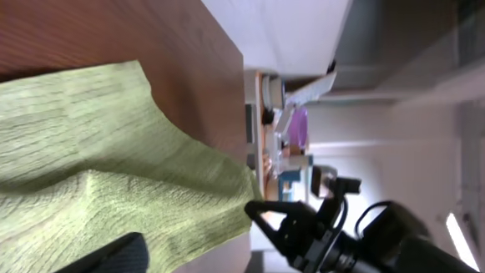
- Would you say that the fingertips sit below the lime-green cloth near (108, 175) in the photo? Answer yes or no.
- yes
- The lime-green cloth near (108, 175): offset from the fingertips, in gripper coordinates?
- left by 167 millimeters, down by 75 millimeters and forward by 169 millimeters
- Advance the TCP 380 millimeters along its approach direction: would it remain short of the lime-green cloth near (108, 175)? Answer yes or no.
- no
